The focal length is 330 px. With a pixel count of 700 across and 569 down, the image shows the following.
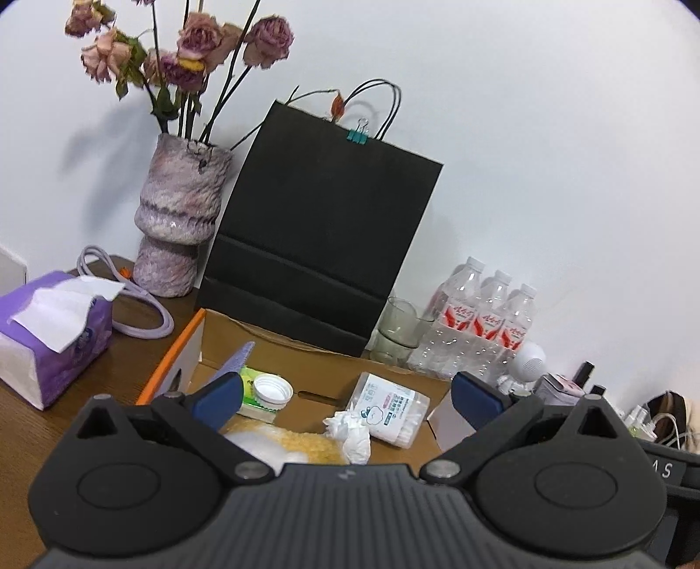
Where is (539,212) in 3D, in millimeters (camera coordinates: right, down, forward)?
(361, -153, 525)

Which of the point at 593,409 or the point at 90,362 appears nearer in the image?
the point at 593,409

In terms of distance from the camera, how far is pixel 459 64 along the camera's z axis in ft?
1.455

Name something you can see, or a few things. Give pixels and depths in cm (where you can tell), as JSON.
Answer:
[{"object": "white cap", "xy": [271, 389], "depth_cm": 31.0}, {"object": "cotton swab tub", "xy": [389, 409], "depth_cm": 33.6}, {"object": "tissue pack", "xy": [52, 332]}, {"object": "crumpled tissue", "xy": [352, 433], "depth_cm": 26.6}, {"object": "black paper bag", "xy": [319, 236], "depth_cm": 42.8}]

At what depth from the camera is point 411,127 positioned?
0.482 meters

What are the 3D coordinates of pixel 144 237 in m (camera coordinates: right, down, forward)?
(-0.314, -0.087, 0.430)

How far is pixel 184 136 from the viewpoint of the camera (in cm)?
37.2

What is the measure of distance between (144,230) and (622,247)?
3.055 ft

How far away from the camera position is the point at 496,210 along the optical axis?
0.525 m

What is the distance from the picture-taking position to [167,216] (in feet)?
1.299

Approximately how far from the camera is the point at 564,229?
1.750 ft

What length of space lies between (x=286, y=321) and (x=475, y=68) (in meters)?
0.537

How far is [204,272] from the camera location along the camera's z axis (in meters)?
0.429

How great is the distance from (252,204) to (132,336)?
23.2cm

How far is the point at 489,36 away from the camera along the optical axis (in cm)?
42.0

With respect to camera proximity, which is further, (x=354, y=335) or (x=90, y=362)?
(x=354, y=335)

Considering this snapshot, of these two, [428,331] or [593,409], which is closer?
[593,409]

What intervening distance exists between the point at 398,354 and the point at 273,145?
0.378m
